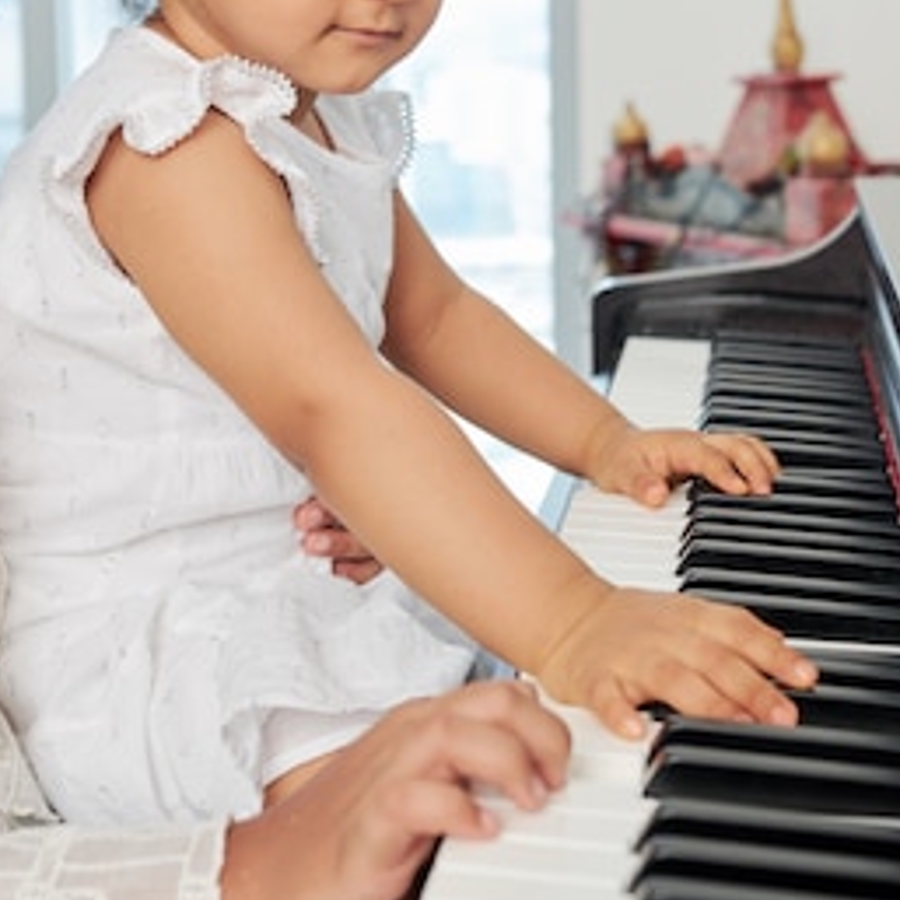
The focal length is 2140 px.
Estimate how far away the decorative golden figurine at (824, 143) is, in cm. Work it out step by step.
Edges: (822, 111), (822, 177)
Physical size ≈ 8.6 cm
Size in pixels = 177 − 111 = 66 px
Depth = focal length × physical size / size in pixels = 2140 × 8.6 / 66 = 278.8 cm
